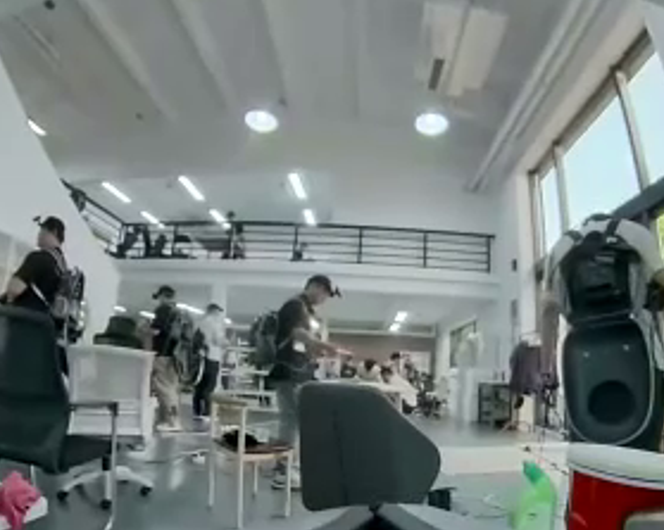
Judging by eye, the spot at x=443, y=205 is 6.4 meters from the camera.
In this image, the depth of the spot at x=550, y=215 is roughly 4.9 meters.
The distance from the camera to the spot at x=479, y=343 is 5.9 meters.
Judging by eye, the spot at x=222, y=486 is 2.1 meters from the camera.
From the lens, the spot at x=572, y=70 is about 3.6 meters away.
In this image, the depth of the spot at x=172, y=217 is roughly 7.3 meters.
The range from the camera to the spot at x=405, y=136 is 6.5 meters.
